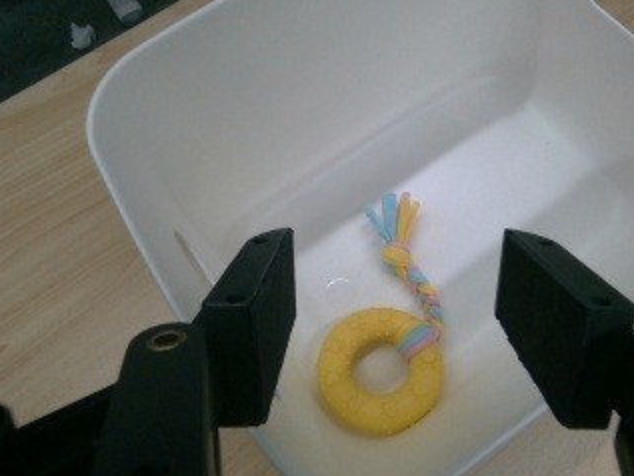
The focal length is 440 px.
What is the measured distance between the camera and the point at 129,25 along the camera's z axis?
4.115ft

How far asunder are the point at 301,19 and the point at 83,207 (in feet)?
0.684

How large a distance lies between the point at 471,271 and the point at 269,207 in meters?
0.139

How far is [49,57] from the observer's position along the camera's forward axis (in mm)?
1249

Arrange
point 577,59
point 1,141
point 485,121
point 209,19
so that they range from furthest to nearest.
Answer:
point 1,141
point 485,121
point 577,59
point 209,19

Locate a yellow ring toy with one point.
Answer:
(381, 371)

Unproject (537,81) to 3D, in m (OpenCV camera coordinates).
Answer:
(0.157, -0.112, 0.296)

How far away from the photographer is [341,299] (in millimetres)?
275

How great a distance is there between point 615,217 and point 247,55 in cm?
25.3

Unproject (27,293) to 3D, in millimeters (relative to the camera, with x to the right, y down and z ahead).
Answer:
(-189, 36, 302)

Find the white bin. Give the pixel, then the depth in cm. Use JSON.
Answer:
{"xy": [233, 119], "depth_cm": 23.2}

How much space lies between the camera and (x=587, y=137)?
0.284 metres

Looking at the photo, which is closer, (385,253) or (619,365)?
(619,365)

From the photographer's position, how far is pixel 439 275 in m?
0.273

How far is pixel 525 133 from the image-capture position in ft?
0.988

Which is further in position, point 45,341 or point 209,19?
point 45,341

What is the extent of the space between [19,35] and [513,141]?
4.810 ft

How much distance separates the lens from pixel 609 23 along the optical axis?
23.3 centimetres

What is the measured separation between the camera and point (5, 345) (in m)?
0.291
